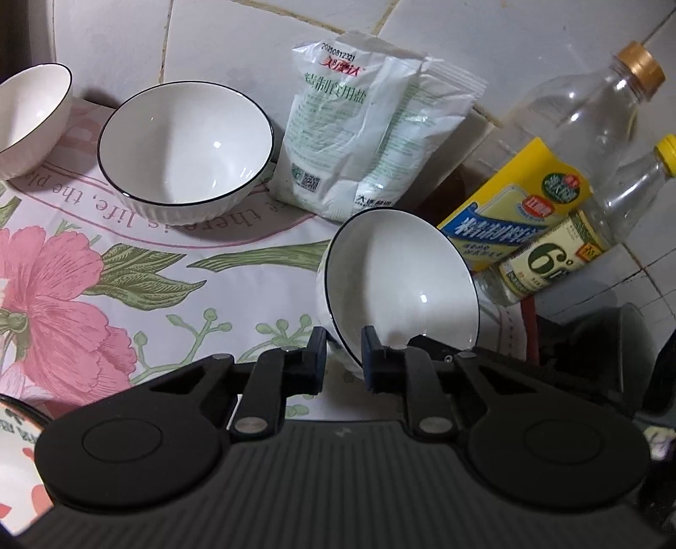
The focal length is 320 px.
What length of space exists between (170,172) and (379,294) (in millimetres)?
181

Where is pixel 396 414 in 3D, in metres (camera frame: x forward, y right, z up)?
(0.207, 0.039, -0.111)

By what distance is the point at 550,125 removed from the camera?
0.498 ft

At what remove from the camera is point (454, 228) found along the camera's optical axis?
0.219 m

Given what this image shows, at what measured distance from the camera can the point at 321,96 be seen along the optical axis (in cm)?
17.0

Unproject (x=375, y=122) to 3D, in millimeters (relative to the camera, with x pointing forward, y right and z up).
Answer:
(187, 21, 88)

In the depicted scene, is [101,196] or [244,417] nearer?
[244,417]

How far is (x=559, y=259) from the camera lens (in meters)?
0.226

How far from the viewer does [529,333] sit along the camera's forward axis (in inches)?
12.10

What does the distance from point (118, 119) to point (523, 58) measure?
27.4 centimetres

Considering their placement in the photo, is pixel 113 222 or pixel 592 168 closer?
pixel 592 168

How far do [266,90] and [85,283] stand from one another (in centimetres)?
18.9

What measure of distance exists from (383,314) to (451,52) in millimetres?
182

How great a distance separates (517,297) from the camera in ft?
0.944

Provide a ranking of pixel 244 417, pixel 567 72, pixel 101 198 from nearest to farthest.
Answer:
pixel 244 417 → pixel 567 72 → pixel 101 198

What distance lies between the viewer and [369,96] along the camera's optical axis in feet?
0.569

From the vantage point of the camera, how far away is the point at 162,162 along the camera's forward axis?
0.208 meters

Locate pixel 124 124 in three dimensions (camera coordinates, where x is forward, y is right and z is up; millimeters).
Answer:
(164, -150, 94)

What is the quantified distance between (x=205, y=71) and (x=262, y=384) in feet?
0.761

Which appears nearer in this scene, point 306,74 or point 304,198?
point 306,74

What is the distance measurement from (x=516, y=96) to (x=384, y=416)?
0.248m

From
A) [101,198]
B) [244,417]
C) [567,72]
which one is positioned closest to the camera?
[244,417]

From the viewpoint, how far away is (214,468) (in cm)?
4.5
